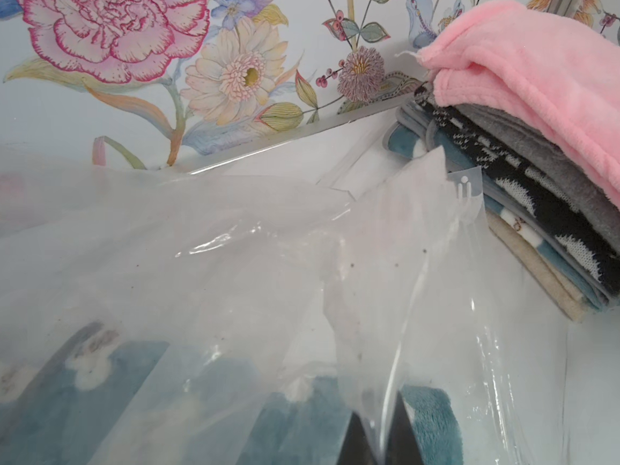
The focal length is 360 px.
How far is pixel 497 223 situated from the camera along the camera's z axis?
1.257ft

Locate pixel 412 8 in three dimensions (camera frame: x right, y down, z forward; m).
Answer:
(0.156, -0.321, 0.513)

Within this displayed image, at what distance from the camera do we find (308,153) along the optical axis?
48.4 centimetres

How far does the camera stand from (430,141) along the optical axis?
41.2 cm

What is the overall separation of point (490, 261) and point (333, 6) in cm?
36.0

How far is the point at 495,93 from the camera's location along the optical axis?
0.295 m

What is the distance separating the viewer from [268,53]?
1.512 ft

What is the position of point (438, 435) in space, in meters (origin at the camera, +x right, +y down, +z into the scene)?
(0.093, 0.136, 0.255)

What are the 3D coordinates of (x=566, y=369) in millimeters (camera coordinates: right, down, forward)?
(239, 121, 305)

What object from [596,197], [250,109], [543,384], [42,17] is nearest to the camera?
[596,197]

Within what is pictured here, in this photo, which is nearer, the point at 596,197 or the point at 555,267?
the point at 596,197

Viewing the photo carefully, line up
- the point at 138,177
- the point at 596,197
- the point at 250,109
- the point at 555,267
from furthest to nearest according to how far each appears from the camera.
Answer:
1. the point at 250,109
2. the point at 138,177
3. the point at 555,267
4. the point at 596,197

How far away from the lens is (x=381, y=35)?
518 millimetres

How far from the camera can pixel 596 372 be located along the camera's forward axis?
0.302 metres

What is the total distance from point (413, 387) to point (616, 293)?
0.195 meters

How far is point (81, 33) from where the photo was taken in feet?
1.219

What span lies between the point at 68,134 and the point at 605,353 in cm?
58.2

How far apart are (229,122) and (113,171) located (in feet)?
0.459

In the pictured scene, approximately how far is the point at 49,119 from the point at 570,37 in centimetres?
55.0

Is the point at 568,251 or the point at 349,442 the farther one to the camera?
the point at 568,251

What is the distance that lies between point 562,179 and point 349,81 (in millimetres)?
350

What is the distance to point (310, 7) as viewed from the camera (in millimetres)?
444

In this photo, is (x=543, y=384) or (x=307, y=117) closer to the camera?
(x=543, y=384)
